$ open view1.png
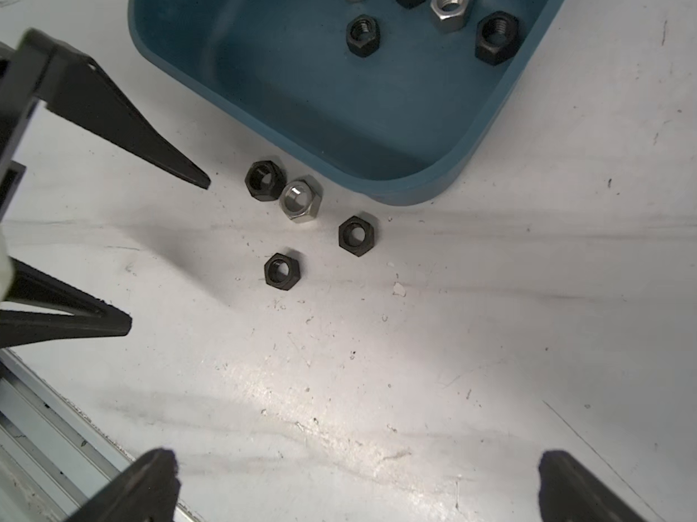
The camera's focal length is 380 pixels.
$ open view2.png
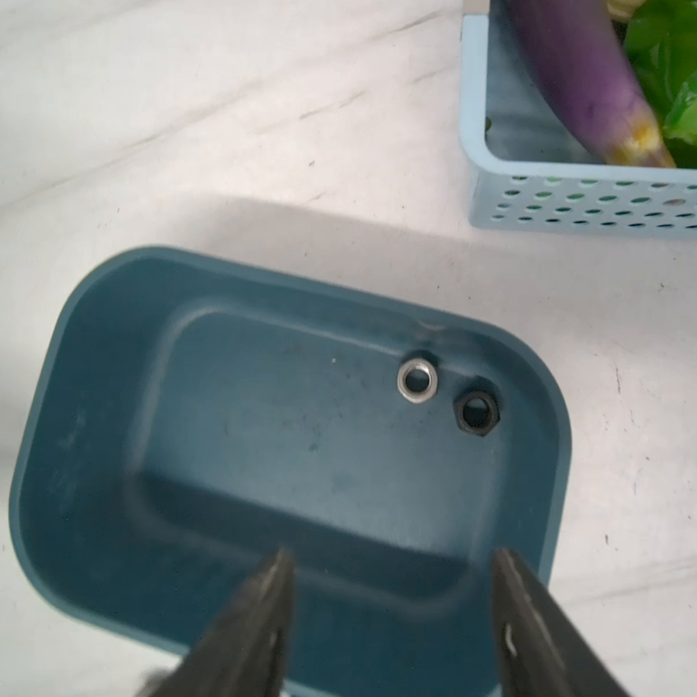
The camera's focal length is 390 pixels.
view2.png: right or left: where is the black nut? right
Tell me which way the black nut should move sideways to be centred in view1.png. left
